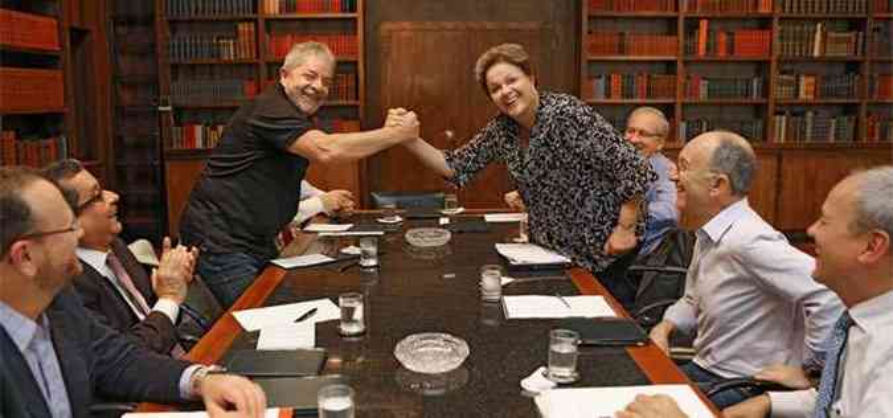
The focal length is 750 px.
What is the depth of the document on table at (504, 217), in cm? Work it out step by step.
Opposite edges: (483, 217), (526, 217)
Actual size: about 21.0 cm
Size in pixels = 526 - 483 = 43 px
Distance from the camera = focal length * actual size / size in pixels = 750 * 21.0 / 43 = 366.3 cm
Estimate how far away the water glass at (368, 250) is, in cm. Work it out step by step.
Opposite edges: (368, 236), (368, 268)
Actual size: about 11.4 cm
Size in pixels = 268 - 236 = 32 px
Distance from the camera = focal length * actual size / size in pixels = 750 * 11.4 / 32 = 267.2 cm
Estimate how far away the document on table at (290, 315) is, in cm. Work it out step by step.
Opposite edges: (237, 322), (339, 307)
Actual size: about 28.3 cm
Size in pixels = sqrt((339 - 237)^2 + (322 - 307)^2) = 103 px
Distance from the camera = focal length * actual size / size in pixels = 750 * 28.3 / 103 = 206.1 cm
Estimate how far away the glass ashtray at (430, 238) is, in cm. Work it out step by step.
Opposite edges: (404, 236), (451, 236)
Actual size: about 19.5 cm
Size in pixels = 451 - 404 = 47 px
Distance from the camera = focal length * actual size / size in pixels = 750 * 19.5 / 47 = 311.2 cm
